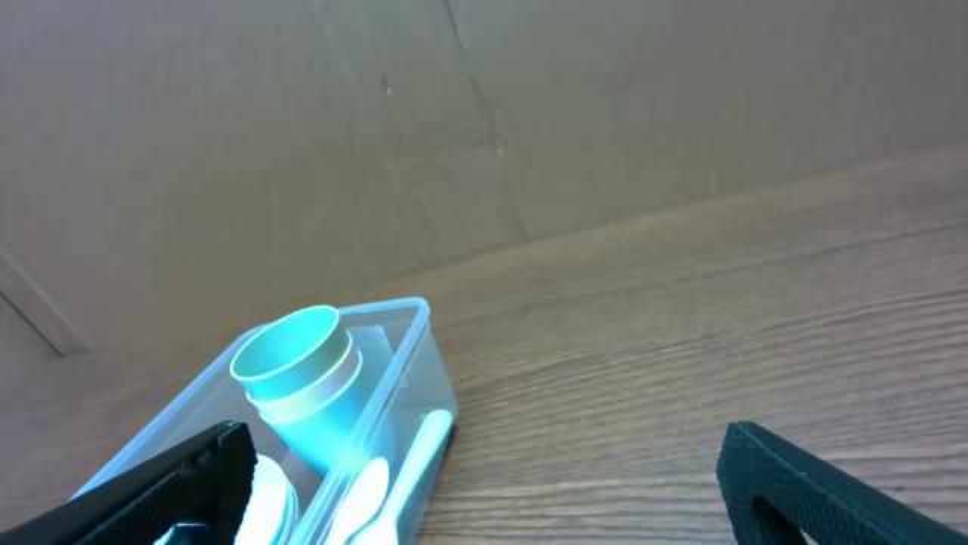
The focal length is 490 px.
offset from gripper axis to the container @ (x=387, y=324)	2.8 inches left, 4.8 inches down
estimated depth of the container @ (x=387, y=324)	14.8 inches
